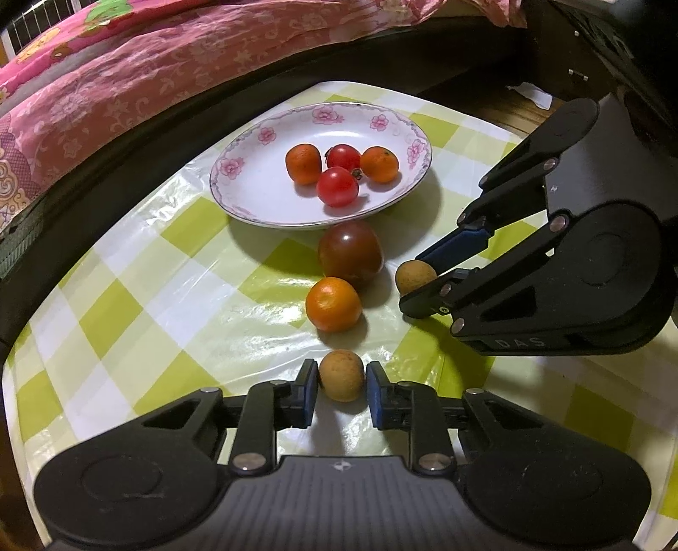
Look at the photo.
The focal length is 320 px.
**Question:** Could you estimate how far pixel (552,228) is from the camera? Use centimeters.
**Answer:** I'd estimate 8.9 cm.

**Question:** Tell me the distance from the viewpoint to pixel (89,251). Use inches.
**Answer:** Approximately 9.4 in.

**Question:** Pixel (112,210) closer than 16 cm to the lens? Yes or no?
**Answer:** no

